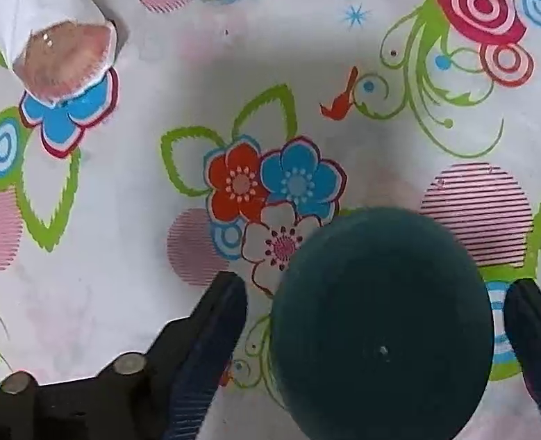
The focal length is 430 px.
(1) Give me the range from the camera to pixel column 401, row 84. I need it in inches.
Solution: 7.9 in.
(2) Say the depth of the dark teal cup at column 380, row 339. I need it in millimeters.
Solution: 86 mm.
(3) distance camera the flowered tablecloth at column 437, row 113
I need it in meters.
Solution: 0.194 m.
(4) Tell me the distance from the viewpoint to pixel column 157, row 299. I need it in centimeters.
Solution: 21.3 cm.
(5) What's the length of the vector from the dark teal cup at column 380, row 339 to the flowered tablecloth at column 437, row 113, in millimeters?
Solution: 145 mm.
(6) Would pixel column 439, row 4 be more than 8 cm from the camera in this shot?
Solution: Yes.
